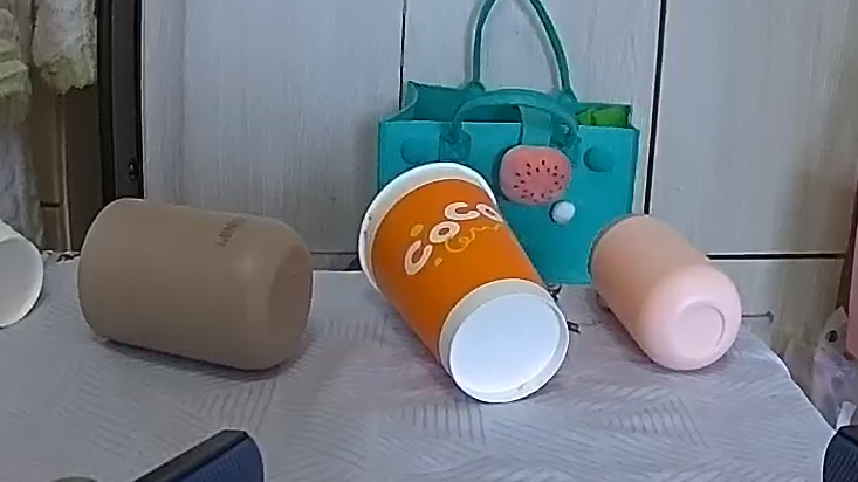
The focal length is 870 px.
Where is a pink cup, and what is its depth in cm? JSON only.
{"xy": [665, 291], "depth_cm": 44.6}
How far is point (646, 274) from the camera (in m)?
0.465
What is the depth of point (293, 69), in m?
1.103
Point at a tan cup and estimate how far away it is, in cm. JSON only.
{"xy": [194, 286], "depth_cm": 38.5}
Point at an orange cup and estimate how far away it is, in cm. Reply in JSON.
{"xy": [465, 280], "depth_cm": 40.8}
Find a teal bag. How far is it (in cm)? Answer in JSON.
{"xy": [516, 149], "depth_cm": 96.1}
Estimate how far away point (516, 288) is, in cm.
39.7
